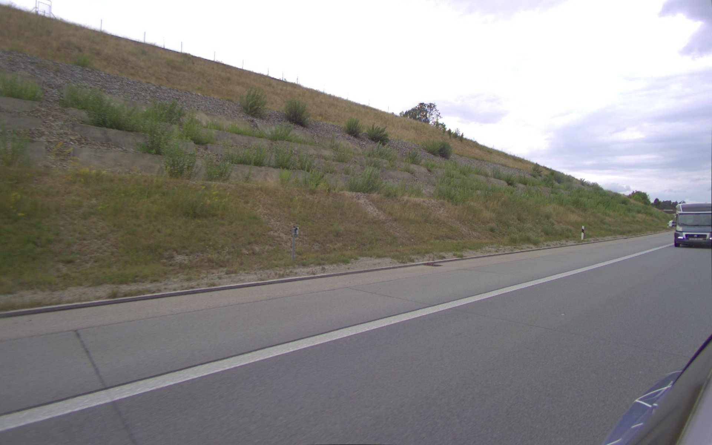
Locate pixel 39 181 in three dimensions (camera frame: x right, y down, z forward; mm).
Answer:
(-8744, -992, 10325)

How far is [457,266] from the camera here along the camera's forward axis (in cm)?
1208

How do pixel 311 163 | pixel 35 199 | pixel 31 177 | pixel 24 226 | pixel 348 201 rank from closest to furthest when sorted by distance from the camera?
pixel 24 226
pixel 35 199
pixel 31 177
pixel 348 201
pixel 311 163

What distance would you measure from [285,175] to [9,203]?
9.54m

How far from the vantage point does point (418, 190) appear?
2477 centimetres

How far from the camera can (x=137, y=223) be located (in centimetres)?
1007

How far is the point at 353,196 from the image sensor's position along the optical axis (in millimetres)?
18231

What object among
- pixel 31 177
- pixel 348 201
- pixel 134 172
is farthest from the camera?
pixel 348 201

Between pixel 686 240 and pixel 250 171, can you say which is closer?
pixel 250 171

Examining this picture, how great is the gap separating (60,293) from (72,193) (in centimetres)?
486

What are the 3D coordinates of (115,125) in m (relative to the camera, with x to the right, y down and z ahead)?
(-10.87, -4.13, 17.01)

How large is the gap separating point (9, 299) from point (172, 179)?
25.6 ft

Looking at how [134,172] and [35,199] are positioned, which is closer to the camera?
[35,199]

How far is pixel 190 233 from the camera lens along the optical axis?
10.5 metres

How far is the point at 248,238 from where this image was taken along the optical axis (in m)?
11.3

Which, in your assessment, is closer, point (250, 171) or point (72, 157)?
point (72, 157)

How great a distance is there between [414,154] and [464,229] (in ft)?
60.8

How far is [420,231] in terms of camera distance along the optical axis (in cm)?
1738

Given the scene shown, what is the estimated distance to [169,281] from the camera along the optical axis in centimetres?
800

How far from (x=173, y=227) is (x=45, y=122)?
9.58 meters

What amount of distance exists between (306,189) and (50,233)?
391 inches

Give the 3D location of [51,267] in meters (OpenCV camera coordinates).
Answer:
(-5.79, 0.91, 7.12)

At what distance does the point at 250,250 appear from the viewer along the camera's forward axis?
10.9 metres
